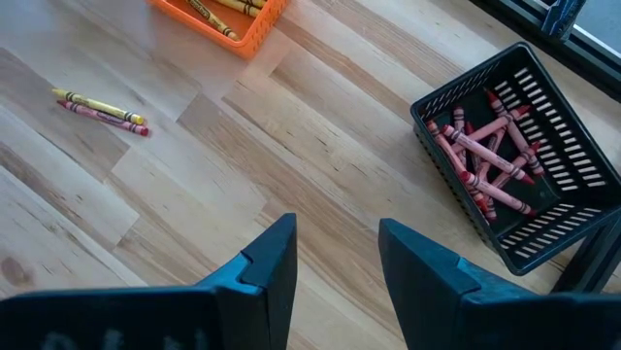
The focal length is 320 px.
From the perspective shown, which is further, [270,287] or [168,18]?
[168,18]

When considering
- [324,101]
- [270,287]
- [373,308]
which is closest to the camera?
[270,287]

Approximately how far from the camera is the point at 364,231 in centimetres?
29.1

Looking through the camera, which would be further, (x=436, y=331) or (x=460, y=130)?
(x=460, y=130)

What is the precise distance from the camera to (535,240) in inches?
10.19

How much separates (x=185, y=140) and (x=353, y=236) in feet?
0.600

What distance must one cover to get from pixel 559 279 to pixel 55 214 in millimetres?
473

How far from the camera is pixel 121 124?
299mm

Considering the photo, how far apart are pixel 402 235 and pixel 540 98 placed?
9.92 inches

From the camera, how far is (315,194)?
295mm

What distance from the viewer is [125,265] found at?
28.7 cm

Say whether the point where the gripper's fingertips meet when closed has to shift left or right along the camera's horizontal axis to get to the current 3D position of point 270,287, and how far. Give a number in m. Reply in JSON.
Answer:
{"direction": "left", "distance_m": 0.020}

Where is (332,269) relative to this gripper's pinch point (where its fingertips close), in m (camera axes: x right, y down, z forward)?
(0.004, 0.067, 0.178)

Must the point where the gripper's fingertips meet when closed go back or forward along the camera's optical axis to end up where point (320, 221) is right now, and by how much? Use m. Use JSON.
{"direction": "forward", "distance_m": 0.183}

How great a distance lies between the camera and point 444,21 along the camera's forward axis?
313 millimetres

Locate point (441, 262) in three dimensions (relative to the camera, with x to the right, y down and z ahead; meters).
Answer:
(0.029, 0.020, 0.073)

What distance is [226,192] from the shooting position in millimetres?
295

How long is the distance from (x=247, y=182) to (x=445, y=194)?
0.186 m

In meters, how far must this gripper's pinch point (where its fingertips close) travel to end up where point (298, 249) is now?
0.189

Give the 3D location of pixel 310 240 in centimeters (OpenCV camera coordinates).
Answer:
(-0.5, 6.0, 29.0)

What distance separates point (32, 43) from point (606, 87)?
56.3cm

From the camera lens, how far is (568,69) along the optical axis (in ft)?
1.005

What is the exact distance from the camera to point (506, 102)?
29.1 centimetres

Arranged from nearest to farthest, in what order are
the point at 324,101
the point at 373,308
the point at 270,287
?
the point at 270,287 < the point at 373,308 < the point at 324,101

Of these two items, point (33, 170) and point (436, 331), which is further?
point (33, 170)

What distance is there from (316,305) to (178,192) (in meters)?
0.166

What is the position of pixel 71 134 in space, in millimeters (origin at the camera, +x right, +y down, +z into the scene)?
(-236, -40, 300)
